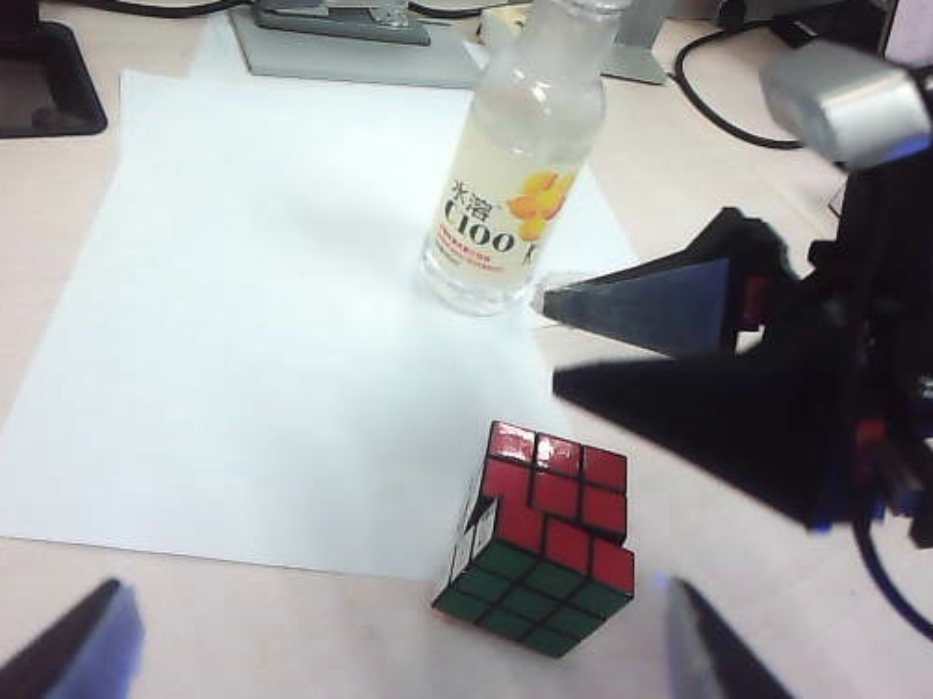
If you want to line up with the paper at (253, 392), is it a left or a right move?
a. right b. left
b. left
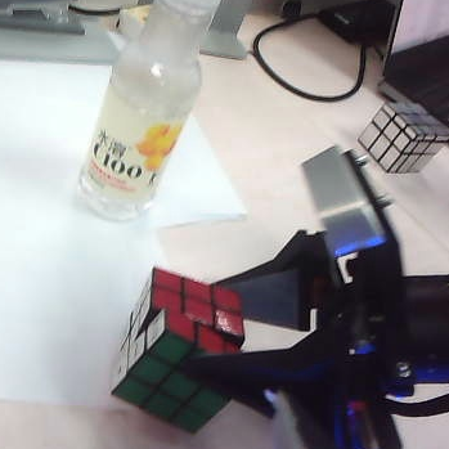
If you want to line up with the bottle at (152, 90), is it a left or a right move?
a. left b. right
b. right
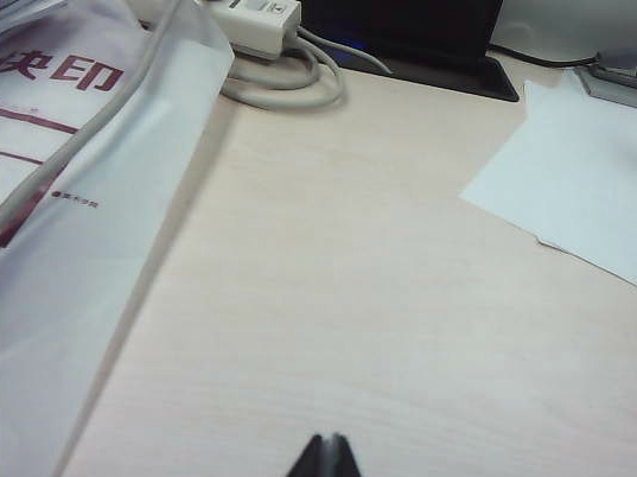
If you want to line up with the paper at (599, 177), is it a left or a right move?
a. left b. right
b. right
